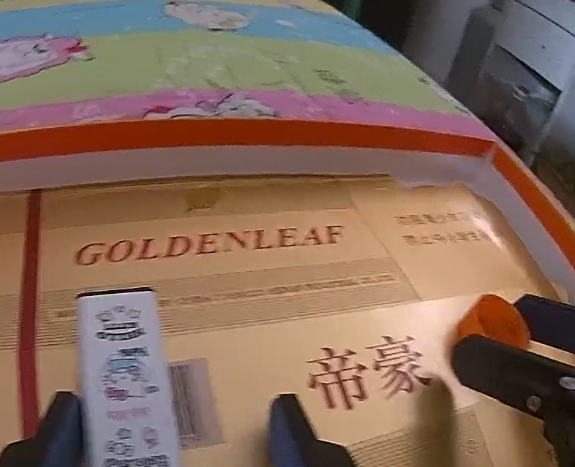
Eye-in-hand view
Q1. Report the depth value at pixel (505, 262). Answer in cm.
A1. 22.2 cm

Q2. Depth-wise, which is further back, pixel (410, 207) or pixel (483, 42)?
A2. Pixel (483, 42)

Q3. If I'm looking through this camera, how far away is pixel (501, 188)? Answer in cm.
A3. 26.1 cm

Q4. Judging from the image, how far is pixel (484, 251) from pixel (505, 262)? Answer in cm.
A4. 1.4 cm

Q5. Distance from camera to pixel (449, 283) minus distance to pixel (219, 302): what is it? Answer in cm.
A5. 4.2 cm

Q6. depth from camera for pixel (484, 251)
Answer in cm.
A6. 22.3 cm

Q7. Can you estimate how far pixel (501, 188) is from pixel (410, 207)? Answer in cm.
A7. 7.7 cm

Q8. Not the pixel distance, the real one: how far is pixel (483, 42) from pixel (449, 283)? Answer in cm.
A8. 159.8 cm

